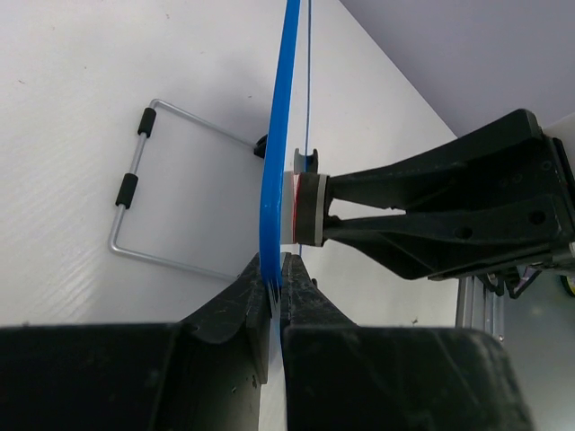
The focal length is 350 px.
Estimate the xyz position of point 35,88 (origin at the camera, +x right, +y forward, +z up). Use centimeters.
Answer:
(-18.3, 25.0, 9.5)

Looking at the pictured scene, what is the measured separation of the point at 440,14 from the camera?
2.253ft

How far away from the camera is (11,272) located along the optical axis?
19.9cm

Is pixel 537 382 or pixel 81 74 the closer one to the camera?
pixel 81 74

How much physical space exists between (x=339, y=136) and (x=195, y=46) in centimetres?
20.5

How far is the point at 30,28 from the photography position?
10.53 inches

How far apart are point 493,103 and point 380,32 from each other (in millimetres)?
285

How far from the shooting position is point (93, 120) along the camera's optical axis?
26.7 cm

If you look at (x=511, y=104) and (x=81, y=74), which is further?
(x=511, y=104)

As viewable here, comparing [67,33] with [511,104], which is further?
[511,104]

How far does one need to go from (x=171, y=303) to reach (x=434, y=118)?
0.660 m

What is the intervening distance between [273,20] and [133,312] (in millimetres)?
440

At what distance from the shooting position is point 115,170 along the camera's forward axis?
26.2 cm

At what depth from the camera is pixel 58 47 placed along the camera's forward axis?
275 millimetres

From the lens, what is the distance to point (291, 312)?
84mm

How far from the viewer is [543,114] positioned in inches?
28.29

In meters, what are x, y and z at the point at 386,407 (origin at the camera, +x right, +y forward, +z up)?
(0.008, 0.029, -0.016)
